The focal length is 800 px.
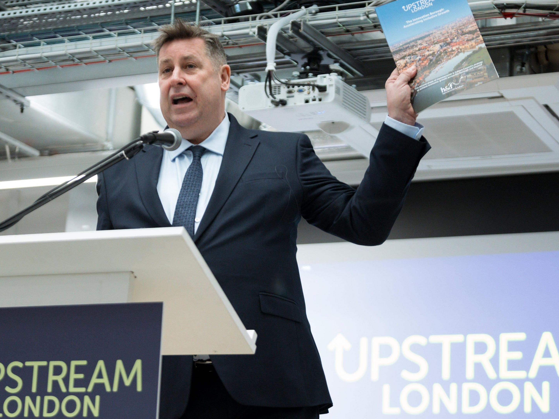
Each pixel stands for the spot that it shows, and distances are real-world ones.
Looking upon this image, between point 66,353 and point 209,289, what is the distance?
230 millimetres

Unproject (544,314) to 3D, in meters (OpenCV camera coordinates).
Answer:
(1.55, 0.61, 4.74)

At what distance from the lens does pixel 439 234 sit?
5300mm

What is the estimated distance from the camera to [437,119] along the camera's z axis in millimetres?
4102

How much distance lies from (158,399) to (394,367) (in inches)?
155

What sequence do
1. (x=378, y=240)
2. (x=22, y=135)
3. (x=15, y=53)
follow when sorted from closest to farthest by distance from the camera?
(x=378, y=240)
(x=15, y=53)
(x=22, y=135)

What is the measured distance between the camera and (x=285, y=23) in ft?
11.1

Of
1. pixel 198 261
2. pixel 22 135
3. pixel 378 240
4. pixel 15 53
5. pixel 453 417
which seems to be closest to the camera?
pixel 198 261

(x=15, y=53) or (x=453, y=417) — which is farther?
(x=453, y=417)

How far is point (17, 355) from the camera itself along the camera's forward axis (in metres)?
1.15

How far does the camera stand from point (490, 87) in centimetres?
371

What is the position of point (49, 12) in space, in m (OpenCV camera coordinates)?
(-1.14, -0.98, 3.91)

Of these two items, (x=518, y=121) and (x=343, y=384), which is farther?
(x=343, y=384)

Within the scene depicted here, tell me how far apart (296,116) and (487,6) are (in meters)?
0.91

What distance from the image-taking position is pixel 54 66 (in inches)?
161

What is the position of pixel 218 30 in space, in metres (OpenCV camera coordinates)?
(-0.28, -0.81, 3.62)

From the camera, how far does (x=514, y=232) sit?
510 centimetres

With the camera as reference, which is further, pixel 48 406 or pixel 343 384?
pixel 343 384

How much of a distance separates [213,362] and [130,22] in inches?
119

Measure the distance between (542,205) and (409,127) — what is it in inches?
153

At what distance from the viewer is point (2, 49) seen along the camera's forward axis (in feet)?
14.0

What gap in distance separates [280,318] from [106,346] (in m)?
0.42

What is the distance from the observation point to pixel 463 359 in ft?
15.7
